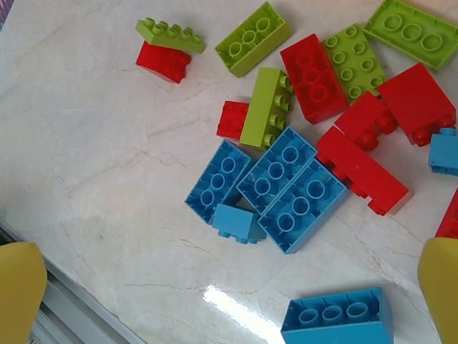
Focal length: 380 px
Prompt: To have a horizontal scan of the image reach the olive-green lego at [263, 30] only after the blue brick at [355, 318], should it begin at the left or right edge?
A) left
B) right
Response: B)

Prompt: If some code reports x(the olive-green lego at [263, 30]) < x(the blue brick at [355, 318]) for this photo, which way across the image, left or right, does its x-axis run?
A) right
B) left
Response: A)

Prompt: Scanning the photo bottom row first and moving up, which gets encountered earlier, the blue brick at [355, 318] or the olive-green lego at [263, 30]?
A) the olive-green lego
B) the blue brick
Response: B)

